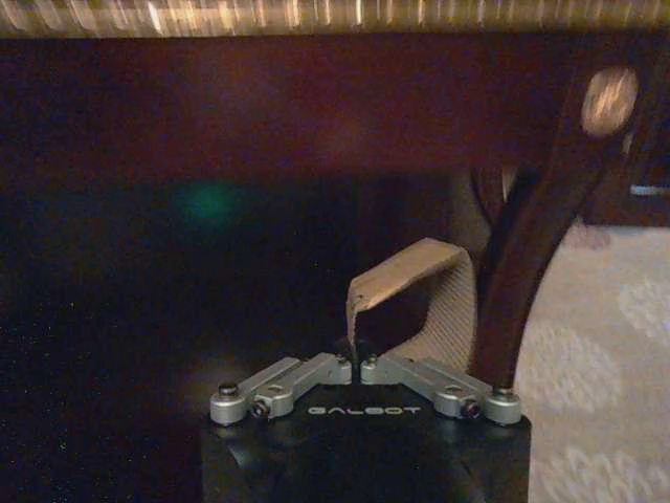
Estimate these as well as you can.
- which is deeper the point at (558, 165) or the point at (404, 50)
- The point at (558, 165).
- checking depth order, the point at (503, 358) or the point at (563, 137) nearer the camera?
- The point at (563, 137).
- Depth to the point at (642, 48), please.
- 30.8 cm.
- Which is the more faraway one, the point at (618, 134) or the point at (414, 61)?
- The point at (618, 134).
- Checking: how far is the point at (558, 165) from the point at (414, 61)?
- 16.6 cm.
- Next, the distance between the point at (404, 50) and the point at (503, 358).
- 40.4 cm.
